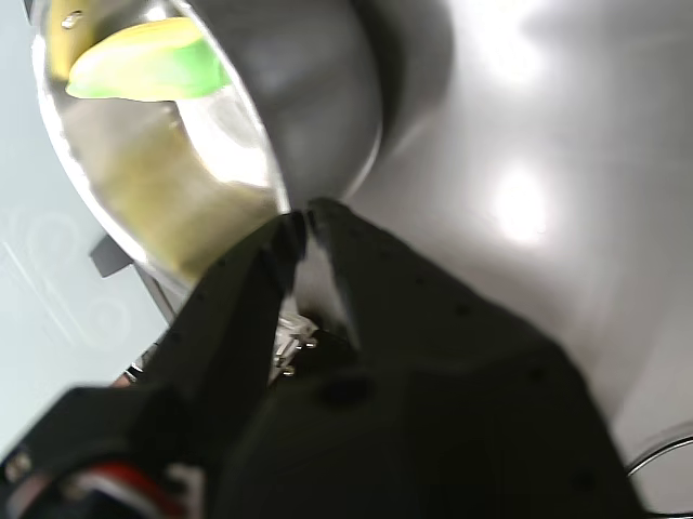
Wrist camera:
1. If I'm looking through this camera, how far away is pixel [430, 47] in m? Leave out the unit.
0.196
2. closest to cam between pixel [311, 91] and pixel [565, 155]?
pixel [311, 91]
3. From where the camera is, is pixel [17, 288] the more distant one compared to pixel [185, 204]?
yes
4. Report the depth value at pixel [171, 114]. Report lengths in m. Leave out the unit.
0.304
5. From this vantage point, how far off is pixel [662, 425] in m? Leave out the unit.
0.232
6. how far between pixel [311, 91] and pixel [185, 204]
Report lengths in m. Leave out the unit.
0.175
7. Please give distance of pixel [565, 155] from pixel [662, 425]. Report lengths in m. Leave out the unit.
0.203
